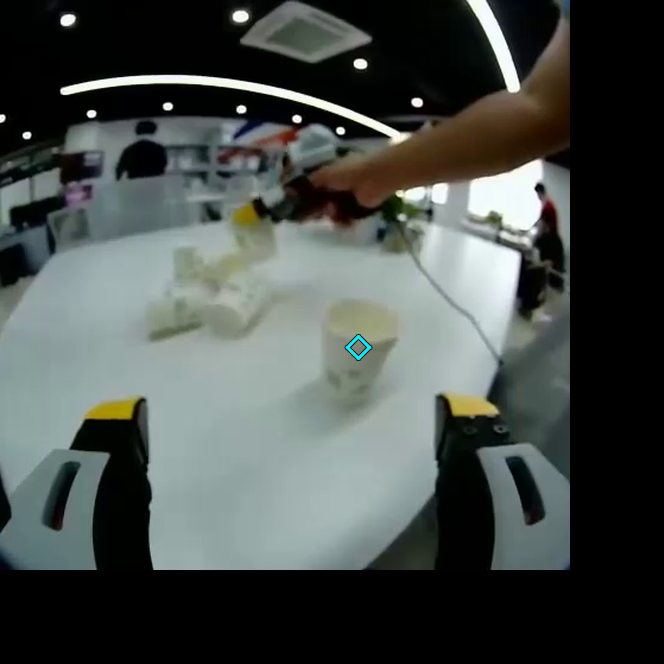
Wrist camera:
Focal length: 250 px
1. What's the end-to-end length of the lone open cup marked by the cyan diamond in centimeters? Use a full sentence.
The estimated length of the lone open cup marked by the cyan diamond is 9.0 cm.
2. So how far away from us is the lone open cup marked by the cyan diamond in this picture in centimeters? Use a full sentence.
The depth at the lone open cup marked by the cyan diamond is 19.1 cm.
